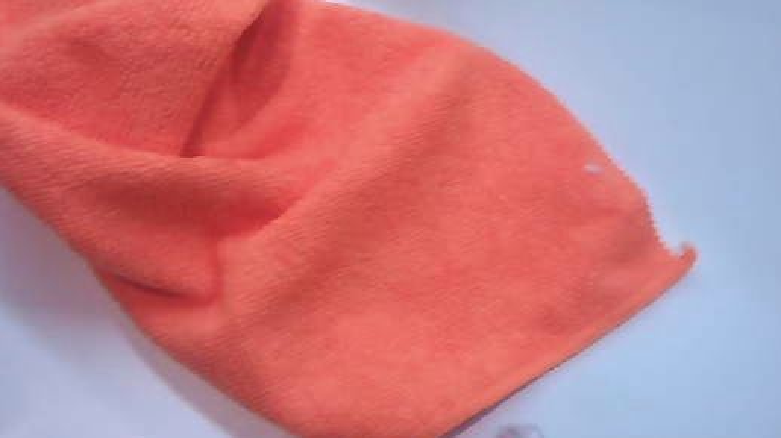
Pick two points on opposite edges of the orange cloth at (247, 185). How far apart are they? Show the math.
True size: about 14.1 cm
Edge pixels: (145, 330), (370, 12)
Size in pixels = sqrt((370 - 145)^2 + (330 - 12)^2) = 390 px
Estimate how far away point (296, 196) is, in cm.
21.9
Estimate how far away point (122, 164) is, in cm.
19.5
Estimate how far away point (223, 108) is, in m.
0.242
